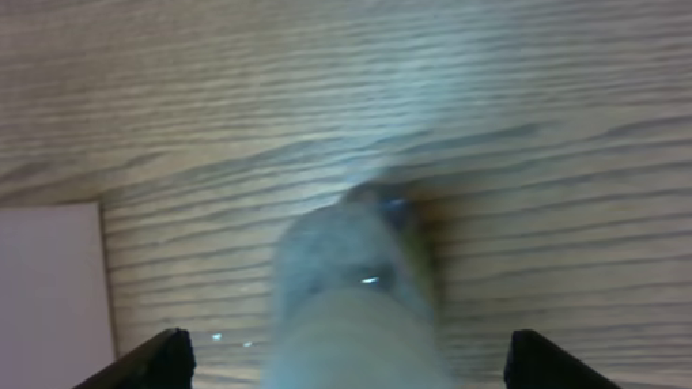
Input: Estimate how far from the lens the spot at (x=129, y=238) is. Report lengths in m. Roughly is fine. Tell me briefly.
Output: Seen from the camera, the spot at (x=129, y=238) lies at a depth of 0.24 m.
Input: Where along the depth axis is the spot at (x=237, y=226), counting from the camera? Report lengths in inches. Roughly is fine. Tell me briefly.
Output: The spot at (x=237, y=226) appears at a camera distance of 9 in.
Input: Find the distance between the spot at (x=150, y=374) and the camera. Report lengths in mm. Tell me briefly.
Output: Relative to the camera, the spot at (x=150, y=374) sits at a depth of 79 mm.
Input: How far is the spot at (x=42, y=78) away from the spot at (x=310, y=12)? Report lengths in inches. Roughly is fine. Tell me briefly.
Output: A string stretched from the spot at (x=42, y=78) to the spot at (x=310, y=12) would measure 6 in.
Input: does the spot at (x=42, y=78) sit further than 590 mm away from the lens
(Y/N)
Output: N
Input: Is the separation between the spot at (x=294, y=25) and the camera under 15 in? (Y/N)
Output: Y
